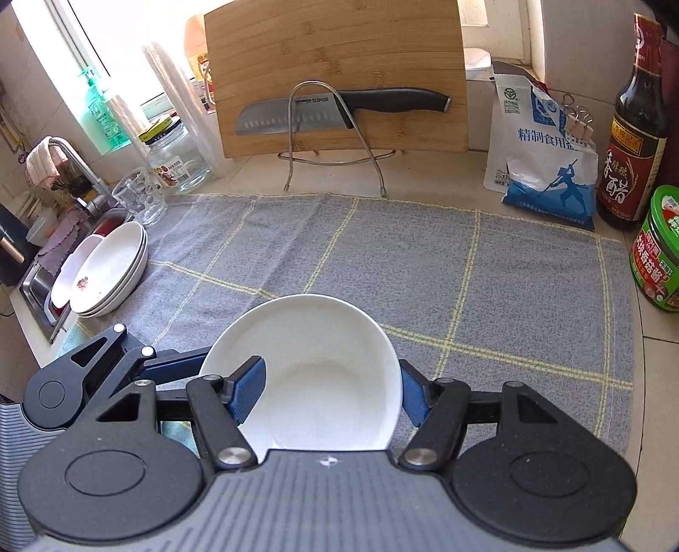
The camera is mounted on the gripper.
At what distance from the camera does the surface at (259, 168) appear (centimeters)? Answer: 50 cm.
which one is more distant the surface at (483, 299) or the bowl at (314, 374) Answer: The surface at (483, 299).
Could you work out the distance between the surface at (398, 371) and the bowl at (314, 374) (centimeters)? Answer: 5 cm.
Verify: the surface at (542, 226) has smaller depth from the camera than the surface at (350, 431). Answer: No.
Next: the surface at (398, 371) or the surface at (403, 79), which is closer to the camera? Answer: The surface at (398, 371).
how far away is the surface at (407, 79) from the camera in this shot
Answer in centimeters. Answer: 27 cm.
